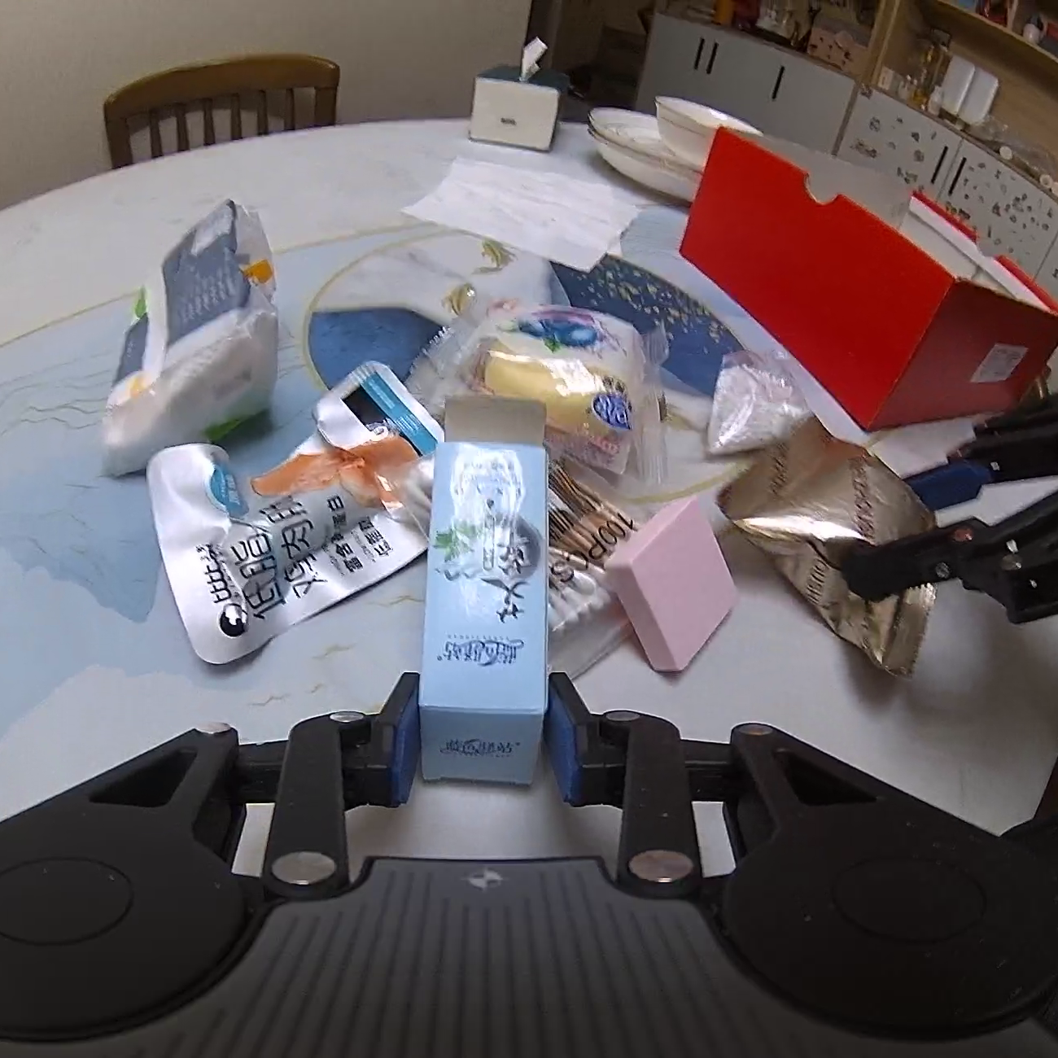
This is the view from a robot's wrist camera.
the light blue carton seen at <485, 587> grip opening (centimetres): 3
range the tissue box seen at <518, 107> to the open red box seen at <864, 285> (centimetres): 41
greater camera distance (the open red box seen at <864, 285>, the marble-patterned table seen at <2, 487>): open red box
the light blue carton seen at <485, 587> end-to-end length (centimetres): 9
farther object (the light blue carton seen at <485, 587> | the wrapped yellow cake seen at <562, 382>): wrapped yellow cake
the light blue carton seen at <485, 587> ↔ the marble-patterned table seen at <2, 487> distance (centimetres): 22
